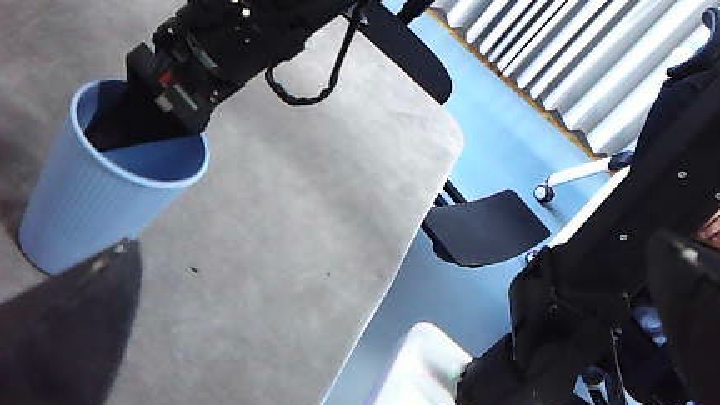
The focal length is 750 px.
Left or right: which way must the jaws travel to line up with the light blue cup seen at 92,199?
left

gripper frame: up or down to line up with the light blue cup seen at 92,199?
down

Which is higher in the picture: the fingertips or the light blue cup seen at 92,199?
the light blue cup seen at 92,199

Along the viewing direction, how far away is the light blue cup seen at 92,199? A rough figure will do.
0.42 m

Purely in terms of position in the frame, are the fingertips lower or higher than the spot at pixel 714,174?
lower

